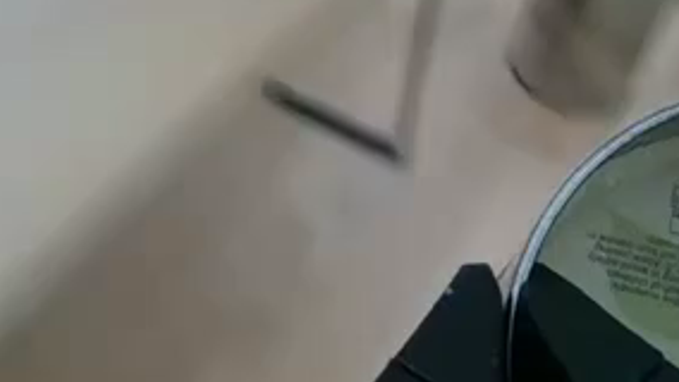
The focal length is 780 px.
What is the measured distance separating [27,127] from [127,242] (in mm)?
166

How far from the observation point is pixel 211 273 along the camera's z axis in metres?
0.342

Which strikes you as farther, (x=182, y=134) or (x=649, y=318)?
(x=182, y=134)

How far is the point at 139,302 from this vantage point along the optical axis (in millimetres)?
329

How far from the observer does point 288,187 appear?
38.0cm

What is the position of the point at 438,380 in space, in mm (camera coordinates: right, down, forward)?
(9, 17, 71)

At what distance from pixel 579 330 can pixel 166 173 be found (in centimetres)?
12.9

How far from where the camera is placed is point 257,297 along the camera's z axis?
0.336 metres

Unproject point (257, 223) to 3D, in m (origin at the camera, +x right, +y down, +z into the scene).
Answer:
(-0.037, 0.014, 0.363)

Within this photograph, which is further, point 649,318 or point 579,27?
point 579,27

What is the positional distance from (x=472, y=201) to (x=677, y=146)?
26.4cm

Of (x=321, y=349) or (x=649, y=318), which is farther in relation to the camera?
(x=321, y=349)

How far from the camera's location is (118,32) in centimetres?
21.6

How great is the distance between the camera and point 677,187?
0.119 m

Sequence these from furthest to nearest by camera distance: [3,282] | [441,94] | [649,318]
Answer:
[441,94] → [3,282] → [649,318]

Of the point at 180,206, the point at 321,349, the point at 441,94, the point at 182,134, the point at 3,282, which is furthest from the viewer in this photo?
the point at 441,94

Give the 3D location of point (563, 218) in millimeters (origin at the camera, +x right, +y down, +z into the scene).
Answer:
(35, 4, 118)

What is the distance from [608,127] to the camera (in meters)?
0.432

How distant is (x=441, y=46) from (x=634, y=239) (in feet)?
1.187

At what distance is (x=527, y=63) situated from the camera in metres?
0.437

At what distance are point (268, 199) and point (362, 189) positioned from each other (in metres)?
0.046

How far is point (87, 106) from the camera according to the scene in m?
0.196

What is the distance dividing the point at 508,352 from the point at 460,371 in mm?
15
